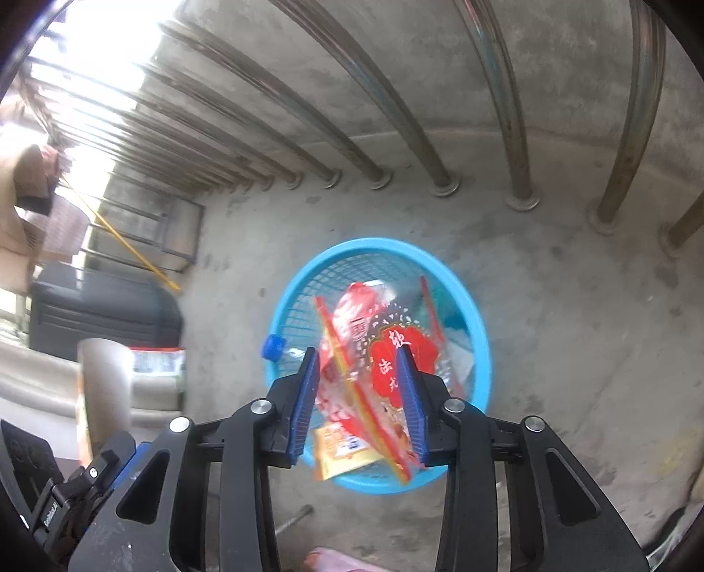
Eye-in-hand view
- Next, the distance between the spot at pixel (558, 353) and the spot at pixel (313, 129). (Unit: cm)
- My estimate is 49 centimetres.
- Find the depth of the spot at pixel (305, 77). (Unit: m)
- Estimated at 0.37 metres.
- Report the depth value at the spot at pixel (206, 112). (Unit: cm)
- Estimated at 44 centimetres.
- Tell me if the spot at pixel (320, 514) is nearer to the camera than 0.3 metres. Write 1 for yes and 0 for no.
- 0
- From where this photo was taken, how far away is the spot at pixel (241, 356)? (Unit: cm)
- Close to 67 centimetres.
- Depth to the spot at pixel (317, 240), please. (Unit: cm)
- Maybe 59 centimetres.
